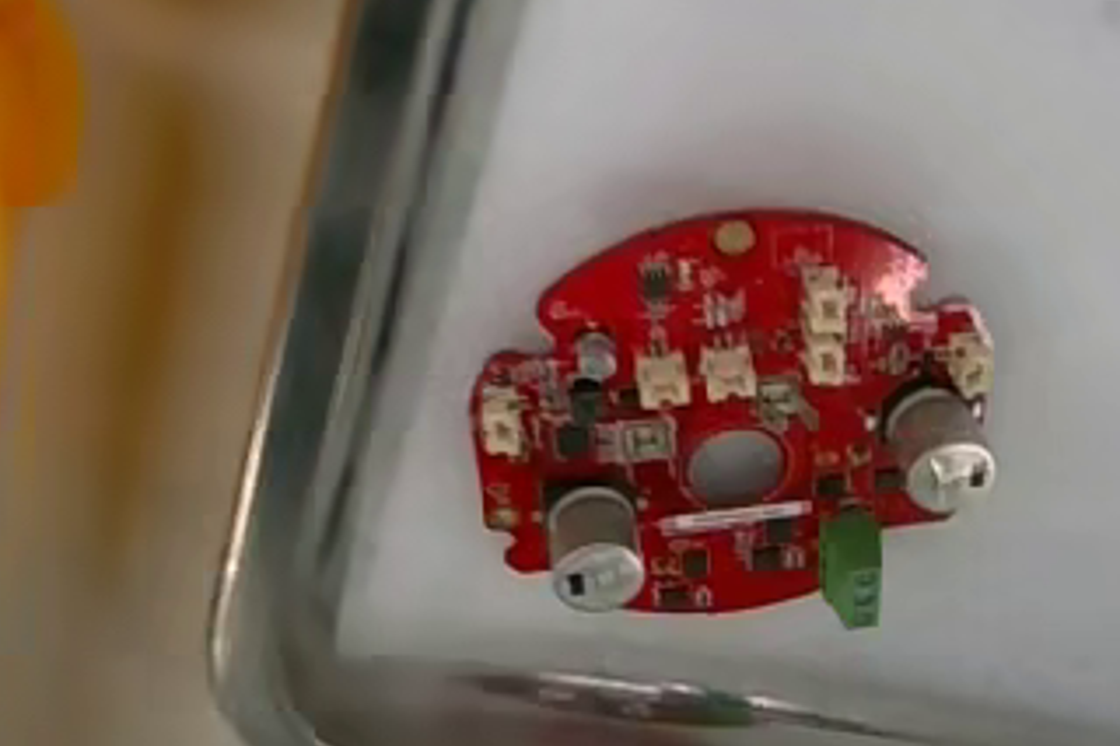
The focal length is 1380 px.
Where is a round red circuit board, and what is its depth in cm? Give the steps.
Pixel: (729, 418)
Edges: (470, 399), (984, 425)
Size in pixels = sqrt((984 - 470)^2 + (425 - 399)^2) = 515 px
Actual size: about 8.8 cm
Depth = focal length * actual size / size in pixels = 1380 * 8.8 / 515 = 23.6 cm
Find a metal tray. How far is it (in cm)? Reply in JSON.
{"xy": [393, 239], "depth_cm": 22.5}
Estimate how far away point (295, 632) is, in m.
0.24
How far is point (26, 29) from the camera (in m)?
0.20
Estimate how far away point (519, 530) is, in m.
0.25
